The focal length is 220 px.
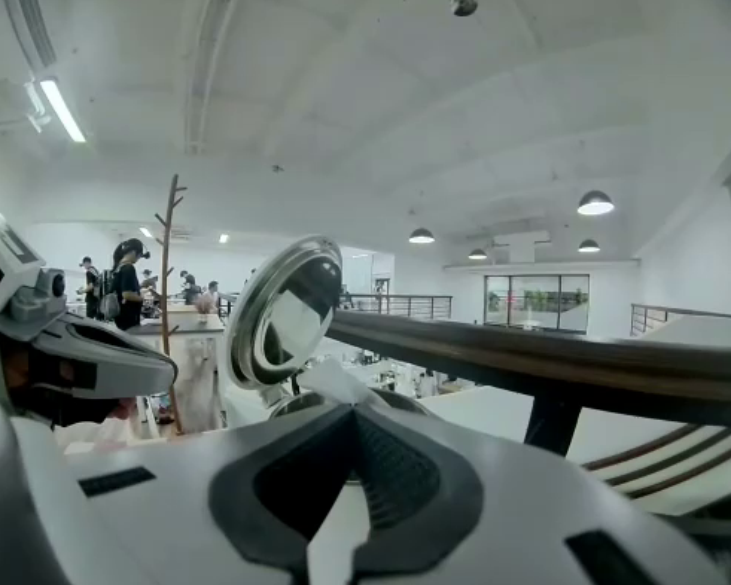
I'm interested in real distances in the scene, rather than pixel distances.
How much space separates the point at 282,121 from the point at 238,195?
5.434 ft

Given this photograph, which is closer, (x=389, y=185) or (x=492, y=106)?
(x=492, y=106)

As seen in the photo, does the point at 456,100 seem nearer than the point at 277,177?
Yes

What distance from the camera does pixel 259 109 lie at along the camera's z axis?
2.480m

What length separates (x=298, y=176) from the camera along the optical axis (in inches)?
159.98

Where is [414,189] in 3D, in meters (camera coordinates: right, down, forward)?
(1.047, -2.180, 4.503)

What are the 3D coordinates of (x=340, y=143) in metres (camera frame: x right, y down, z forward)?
(-0.404, -2.471, 3.335)

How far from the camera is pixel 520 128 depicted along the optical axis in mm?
2489

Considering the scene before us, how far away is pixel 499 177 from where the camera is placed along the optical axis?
3.641 m

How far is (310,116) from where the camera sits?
9.020 feet

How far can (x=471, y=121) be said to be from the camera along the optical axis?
2.634 m

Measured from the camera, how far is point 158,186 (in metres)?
2.879

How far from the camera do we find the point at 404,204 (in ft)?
16.702

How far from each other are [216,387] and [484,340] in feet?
9.015

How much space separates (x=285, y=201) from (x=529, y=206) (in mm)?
5159

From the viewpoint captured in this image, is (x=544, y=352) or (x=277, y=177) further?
(x=277, y=177)

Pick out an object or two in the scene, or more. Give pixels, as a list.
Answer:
- strip light [61,112]

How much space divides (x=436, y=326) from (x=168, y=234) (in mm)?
1360
